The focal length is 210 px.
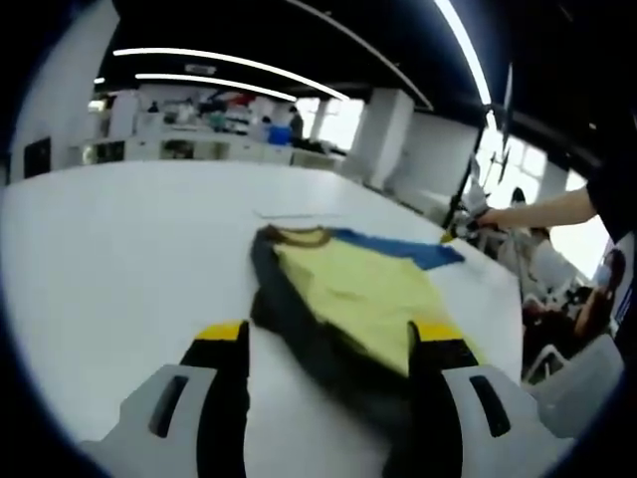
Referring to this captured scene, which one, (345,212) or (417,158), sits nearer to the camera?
(345,212)

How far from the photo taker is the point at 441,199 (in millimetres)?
2187

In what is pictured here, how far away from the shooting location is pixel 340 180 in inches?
43.71

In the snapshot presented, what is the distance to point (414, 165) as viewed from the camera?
4421 millimetres

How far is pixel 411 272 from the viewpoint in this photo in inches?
13.54

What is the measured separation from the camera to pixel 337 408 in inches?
5.26

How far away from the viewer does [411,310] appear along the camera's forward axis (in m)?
0.256

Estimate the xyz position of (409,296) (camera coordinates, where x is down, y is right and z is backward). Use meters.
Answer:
(0.091, 0.122, -0.287)

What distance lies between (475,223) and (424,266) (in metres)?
0.204

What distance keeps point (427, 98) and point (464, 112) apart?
3.054 feet

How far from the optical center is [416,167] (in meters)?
4.402

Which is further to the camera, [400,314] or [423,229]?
[423,229]

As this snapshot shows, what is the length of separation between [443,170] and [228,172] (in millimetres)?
4581

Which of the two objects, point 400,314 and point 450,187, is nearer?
point 400,314

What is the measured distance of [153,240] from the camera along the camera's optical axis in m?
0.246

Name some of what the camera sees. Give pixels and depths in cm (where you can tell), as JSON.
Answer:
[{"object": "yellow panel", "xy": [354, 289], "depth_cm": 29.0}, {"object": "white table", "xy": [119, 259]}]

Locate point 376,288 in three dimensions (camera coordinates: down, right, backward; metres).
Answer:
(0.080, 0.074, -0.304)

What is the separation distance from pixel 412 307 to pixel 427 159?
15.891ft
